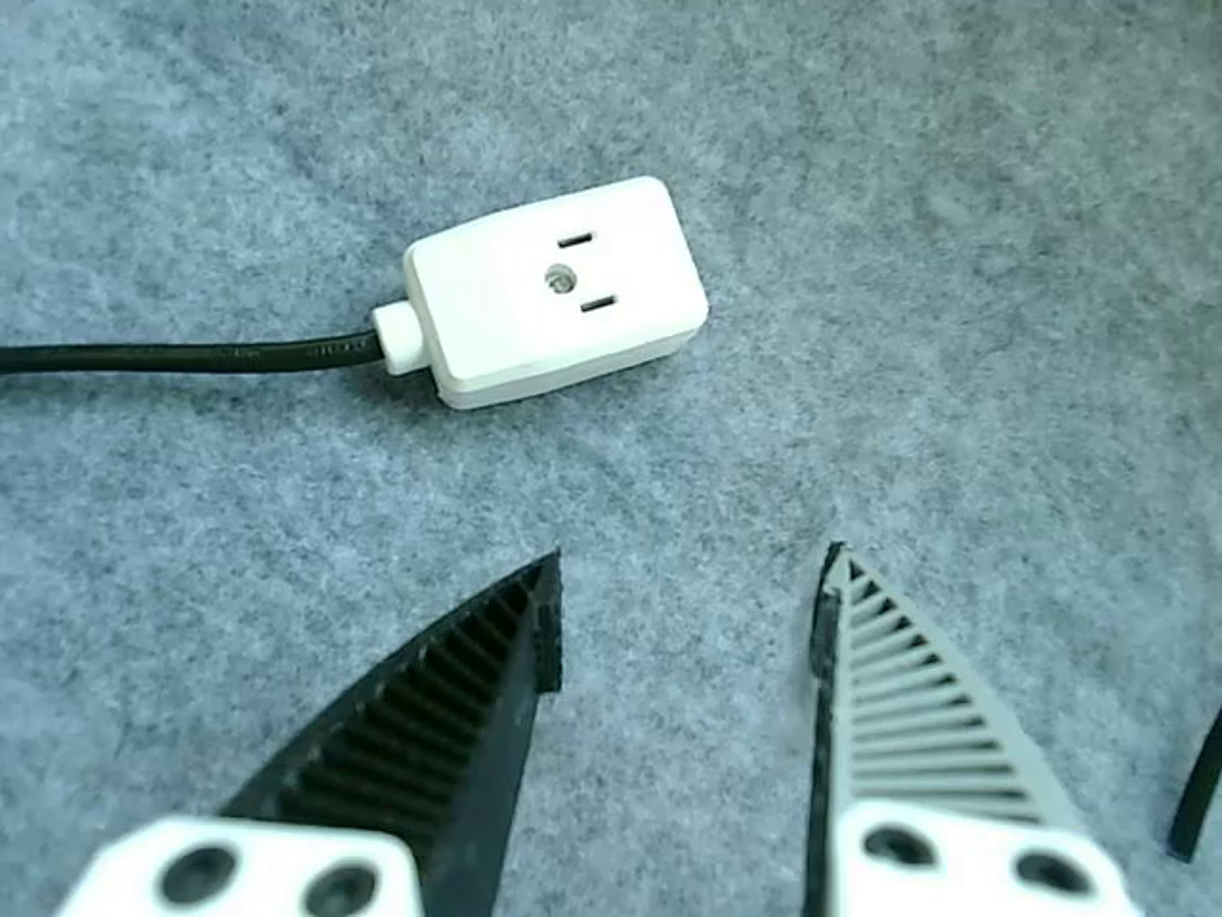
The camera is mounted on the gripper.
Prompt: Tell me how far into the scene the white plug @ (541, 297) sits, measured from the camera. (Unit: cm) Roughly is fine.
Response: 15 cm.

Prompt: Determine whether the white plug @ (541, 297) is wider than 6 cm.
Response: No.

Prompt: Please tell me how long the white plug @ (541, 297) is. (Unit: cm) Roughly is fine.
Response: 6 cm.

